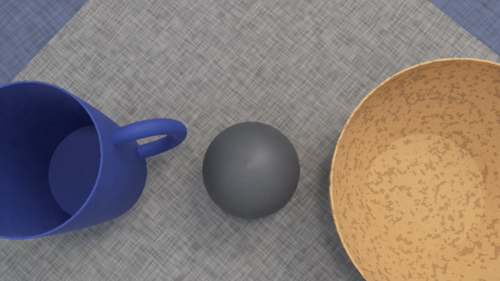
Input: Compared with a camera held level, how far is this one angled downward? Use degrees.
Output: 82
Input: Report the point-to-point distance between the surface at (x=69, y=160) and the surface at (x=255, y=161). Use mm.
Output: 154
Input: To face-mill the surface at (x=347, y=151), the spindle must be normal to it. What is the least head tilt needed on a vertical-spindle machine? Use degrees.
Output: 60
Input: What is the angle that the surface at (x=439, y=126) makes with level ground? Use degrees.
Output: 44
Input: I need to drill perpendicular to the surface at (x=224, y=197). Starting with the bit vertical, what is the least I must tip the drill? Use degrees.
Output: 50
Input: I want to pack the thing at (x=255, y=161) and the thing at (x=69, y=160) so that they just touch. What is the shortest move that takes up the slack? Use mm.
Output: 16
